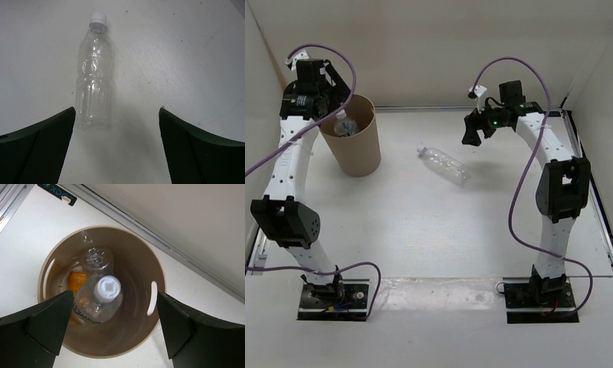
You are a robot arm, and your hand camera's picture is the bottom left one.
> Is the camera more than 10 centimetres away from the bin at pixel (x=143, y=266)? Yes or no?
yes
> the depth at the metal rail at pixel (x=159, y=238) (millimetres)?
550 millimetres
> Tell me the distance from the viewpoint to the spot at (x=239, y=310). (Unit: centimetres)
65.5 centimetres
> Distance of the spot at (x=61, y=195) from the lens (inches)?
17.6 inches
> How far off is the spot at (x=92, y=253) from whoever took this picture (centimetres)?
28.6 centimetres
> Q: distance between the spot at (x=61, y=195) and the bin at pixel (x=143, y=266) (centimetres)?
35.4 centimetres
